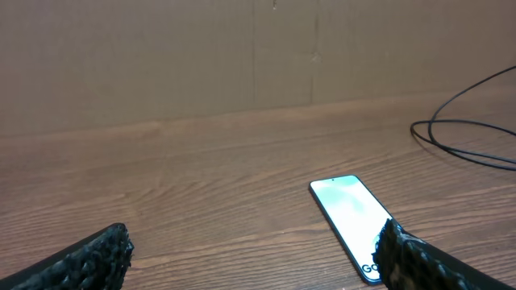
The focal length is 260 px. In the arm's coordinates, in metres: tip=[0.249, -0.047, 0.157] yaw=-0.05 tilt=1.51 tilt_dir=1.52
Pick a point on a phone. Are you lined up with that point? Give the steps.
Phone: pixel (350, 211)
Where the gripper would land if lowered straight down: below the picture
Offset right in the picture ≈ 0.112 m
Offset up in the picture ≈ 0.176 m
Picture right, in the arm's axes = (cos(yaw), sin(yaw)) = (cos(-0.05), sin(-0.05)) = (0.999, -0.050)
Picture up, in the arm's axes = (-sin(yaw), cos(yaw)) = (0.050, 0.999)
Move = offset right * picture right + offset up * picture up = 0.112 * (0.999, -0.050) + 0.176 * (0.050, 0.999) = (0.121, 0.170) m
Goal = tip + move = (0.249, -0.047) + (0.121, 0.170) = (0.370, 0.123) m
Distance to move = sqrt(0.121^2 + 0.170^2) = 0.209 m
Lined up (within 0.02 m)? 0.209 >= 0.02, so no
